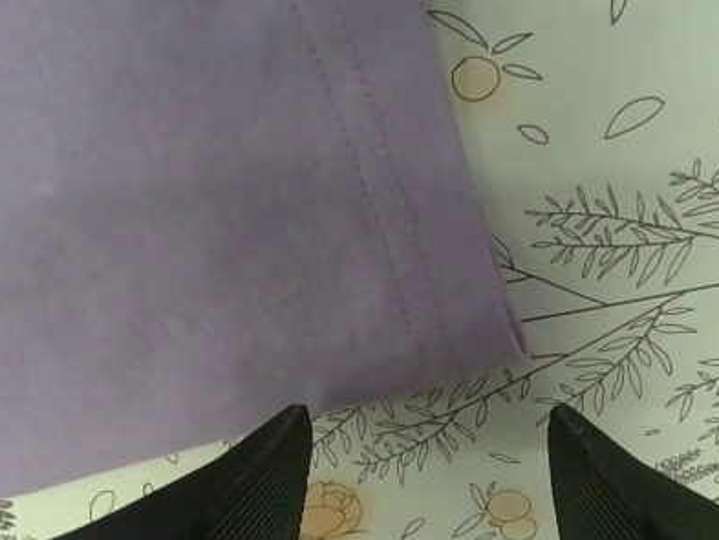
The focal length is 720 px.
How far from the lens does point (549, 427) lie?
15.1 centimetres

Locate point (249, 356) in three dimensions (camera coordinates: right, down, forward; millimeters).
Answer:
(-24, 19, 158)

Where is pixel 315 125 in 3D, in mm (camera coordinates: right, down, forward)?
(-8, -27, 138)

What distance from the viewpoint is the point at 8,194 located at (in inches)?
5.97

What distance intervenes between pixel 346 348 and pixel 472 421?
3.3 cm

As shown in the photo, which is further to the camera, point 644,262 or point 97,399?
point 97,399

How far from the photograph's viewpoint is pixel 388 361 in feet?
0.505

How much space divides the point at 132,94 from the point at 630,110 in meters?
0.091

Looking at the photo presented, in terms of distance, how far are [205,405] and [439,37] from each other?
0.307ft

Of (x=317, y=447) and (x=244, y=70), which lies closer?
(x=244, y=70)

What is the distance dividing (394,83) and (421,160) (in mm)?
15

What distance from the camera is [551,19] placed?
4.91 inches

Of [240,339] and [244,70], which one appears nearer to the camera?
[244,70]

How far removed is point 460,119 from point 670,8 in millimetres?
40

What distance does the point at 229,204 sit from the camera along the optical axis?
0.146 meters

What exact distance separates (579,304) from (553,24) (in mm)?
54

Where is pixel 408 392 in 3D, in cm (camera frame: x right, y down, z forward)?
(1.1, 2.7, 15.6)

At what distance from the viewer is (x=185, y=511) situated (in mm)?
90

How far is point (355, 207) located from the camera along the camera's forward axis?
14.2 cm

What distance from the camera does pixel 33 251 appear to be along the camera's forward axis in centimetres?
15.6

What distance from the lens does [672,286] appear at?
0.139 m
